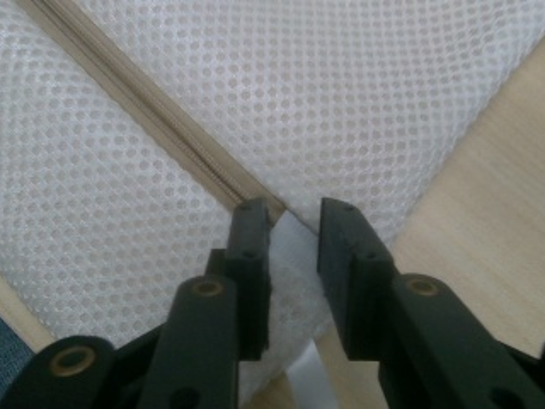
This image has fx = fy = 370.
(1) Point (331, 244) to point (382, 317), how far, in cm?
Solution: 2.1 cm
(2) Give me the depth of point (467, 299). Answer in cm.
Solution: 11.9 cm
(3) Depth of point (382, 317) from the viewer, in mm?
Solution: 70 mm
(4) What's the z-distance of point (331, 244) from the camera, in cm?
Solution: 8.5 cm
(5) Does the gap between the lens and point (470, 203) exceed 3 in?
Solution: Yes
